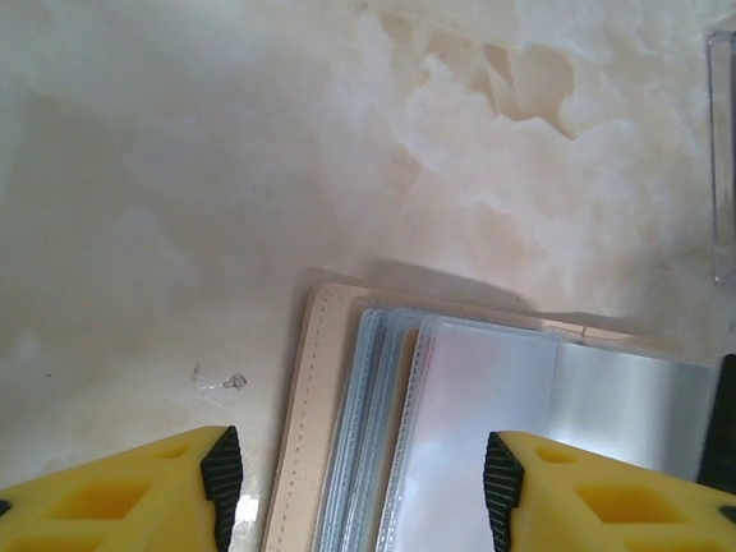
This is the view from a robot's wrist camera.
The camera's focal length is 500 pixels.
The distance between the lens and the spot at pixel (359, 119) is 13.2 cm.
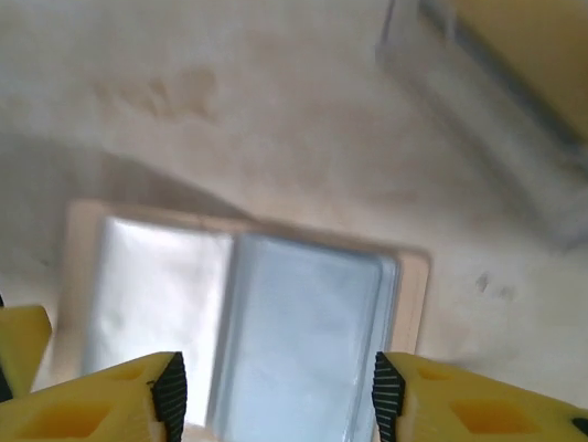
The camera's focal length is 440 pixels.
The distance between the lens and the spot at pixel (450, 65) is 17.0 cm.
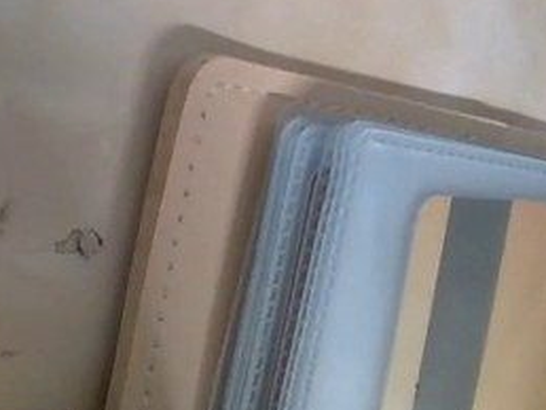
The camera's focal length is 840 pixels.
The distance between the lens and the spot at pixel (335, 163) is 10.2 cm.
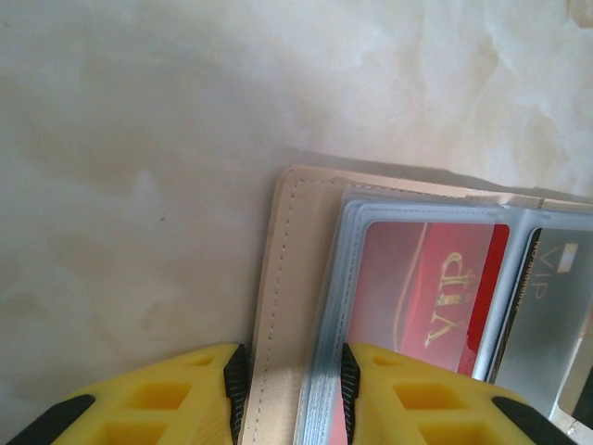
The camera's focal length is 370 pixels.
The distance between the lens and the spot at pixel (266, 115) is 7.9 cm.
